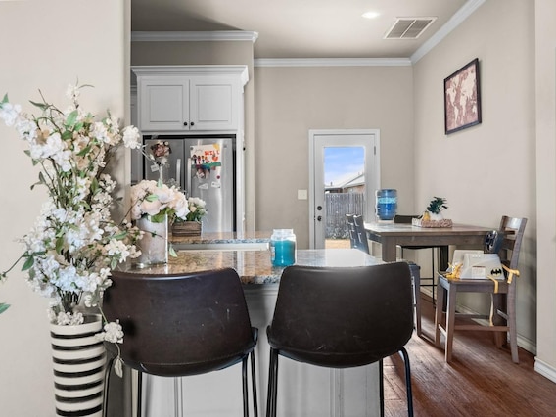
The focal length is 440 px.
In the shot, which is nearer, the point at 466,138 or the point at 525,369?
the point at 525,369

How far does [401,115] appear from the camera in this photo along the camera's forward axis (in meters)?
5.69

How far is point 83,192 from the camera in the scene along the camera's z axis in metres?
1.34

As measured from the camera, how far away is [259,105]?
5.67m

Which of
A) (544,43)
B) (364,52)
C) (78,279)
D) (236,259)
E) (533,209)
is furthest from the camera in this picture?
(364,52)

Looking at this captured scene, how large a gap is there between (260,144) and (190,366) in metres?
4.61

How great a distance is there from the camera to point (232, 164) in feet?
14.2

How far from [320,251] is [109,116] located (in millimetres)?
1194

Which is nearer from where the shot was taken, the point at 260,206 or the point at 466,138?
the point at 466,138

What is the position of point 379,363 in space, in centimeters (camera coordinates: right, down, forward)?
(37, 57, 159)

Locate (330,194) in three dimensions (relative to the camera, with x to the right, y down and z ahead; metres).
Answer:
(0.69, -0.19, 5.73)

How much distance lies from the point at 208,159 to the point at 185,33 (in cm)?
155

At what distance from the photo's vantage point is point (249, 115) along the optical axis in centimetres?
500

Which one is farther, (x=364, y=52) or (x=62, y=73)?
(x=364, y=52)

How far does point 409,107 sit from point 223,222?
300cm

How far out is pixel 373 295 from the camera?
128 cm

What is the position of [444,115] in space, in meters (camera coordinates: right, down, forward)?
(1.79, -0.99, 4.66)

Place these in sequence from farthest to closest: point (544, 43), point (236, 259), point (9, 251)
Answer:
point (544, 43) > point (236, 259) > point (9, 251)

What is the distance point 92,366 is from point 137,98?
12.0 ft

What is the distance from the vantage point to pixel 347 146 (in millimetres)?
5737

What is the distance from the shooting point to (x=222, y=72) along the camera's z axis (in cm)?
444

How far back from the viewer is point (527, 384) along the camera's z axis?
8.35 ft

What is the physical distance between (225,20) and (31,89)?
10.5 ft
